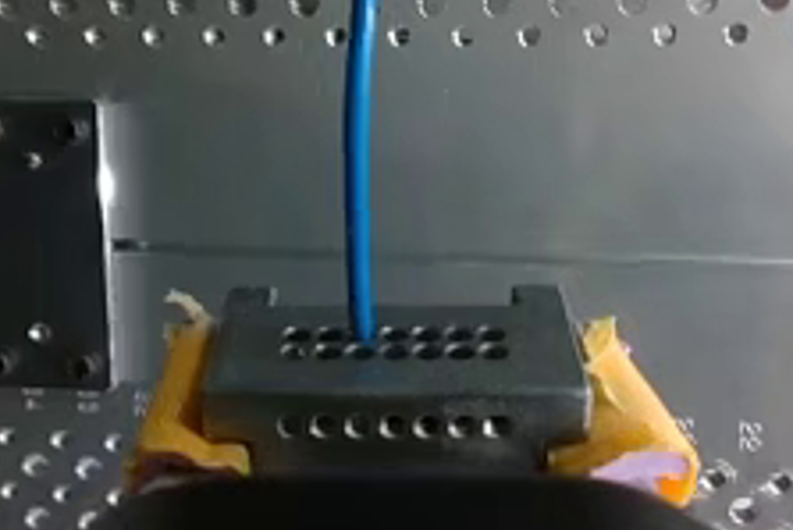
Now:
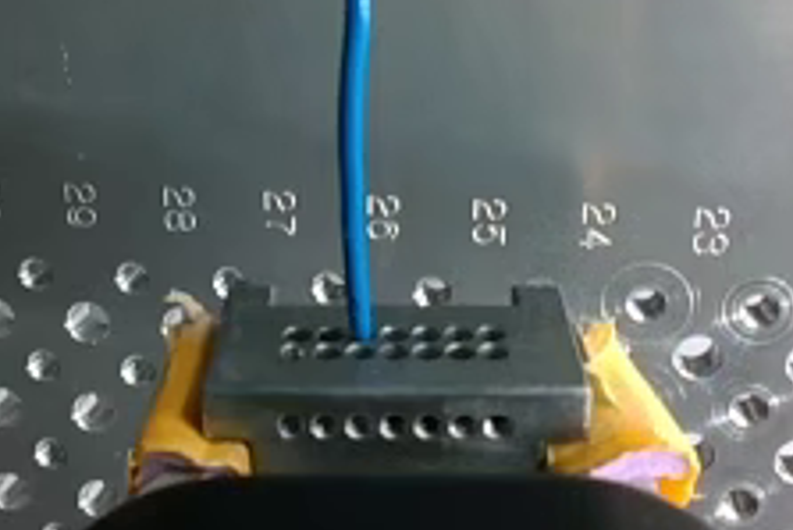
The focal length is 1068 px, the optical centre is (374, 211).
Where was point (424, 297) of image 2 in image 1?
hidden
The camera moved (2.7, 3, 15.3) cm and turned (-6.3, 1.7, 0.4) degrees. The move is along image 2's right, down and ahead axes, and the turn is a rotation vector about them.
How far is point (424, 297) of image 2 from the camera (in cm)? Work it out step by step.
Match in image 1: hidden, so can't triangulate
Depth by eye: about 20.6 cm
